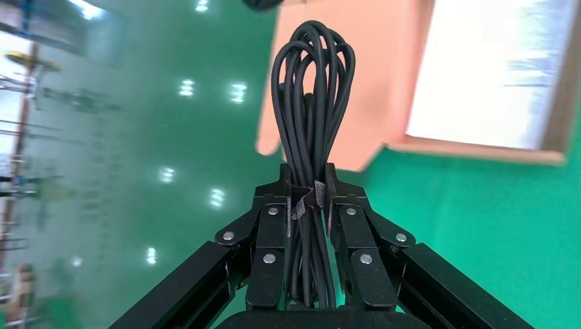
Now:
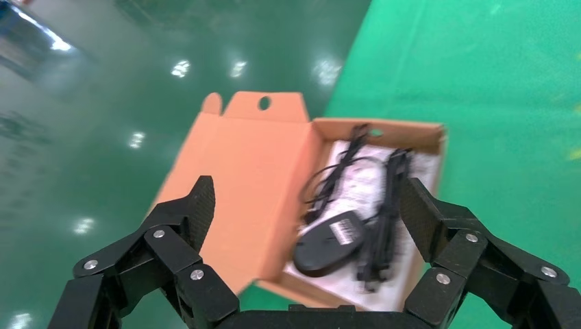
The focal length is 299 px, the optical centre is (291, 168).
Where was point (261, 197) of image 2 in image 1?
[374, 60]
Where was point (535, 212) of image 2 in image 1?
out of view
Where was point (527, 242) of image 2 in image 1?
out of view
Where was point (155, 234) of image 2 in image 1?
on the gripper
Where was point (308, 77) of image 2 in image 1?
out of view
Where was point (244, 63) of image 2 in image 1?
out of view
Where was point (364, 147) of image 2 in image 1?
out of view
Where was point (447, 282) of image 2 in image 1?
on the gripper
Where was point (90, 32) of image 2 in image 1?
out of view
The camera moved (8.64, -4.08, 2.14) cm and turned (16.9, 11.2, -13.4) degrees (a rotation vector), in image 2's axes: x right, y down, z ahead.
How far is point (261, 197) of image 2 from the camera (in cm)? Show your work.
In image 1: (374, 60)
Lens distortion: small
Corrected for the turn = (374, 60) rotated by (-16.9, -11.2, 13.4) degrees = (322, 168)
Disparity in x = 322 - 261 = 61 px
Pixels from centre = 322 - 291 = 31 px
Depth = (focal length * move right - pixels from centre * move ahead) / disparity = (299 * 8.64 - 31 * 2.14) / 61 = (2583.36 - 66.34) / 61 = 2517.02 / 61 = 41.3 cm
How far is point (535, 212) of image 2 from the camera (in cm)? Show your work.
In image 1: out of view, so can't triangulate
Depth by eye: about 31.4 cm
